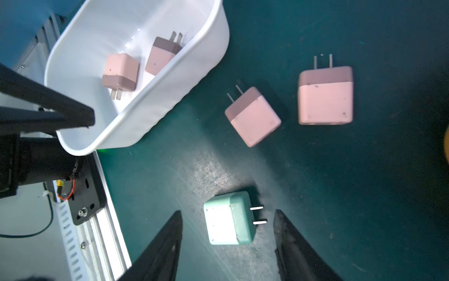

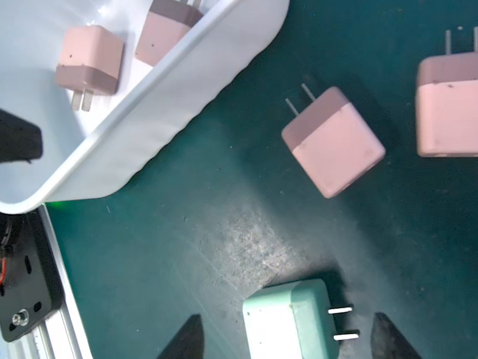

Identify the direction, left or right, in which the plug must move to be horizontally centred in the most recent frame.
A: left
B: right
A
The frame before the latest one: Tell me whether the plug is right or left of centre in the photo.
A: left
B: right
B
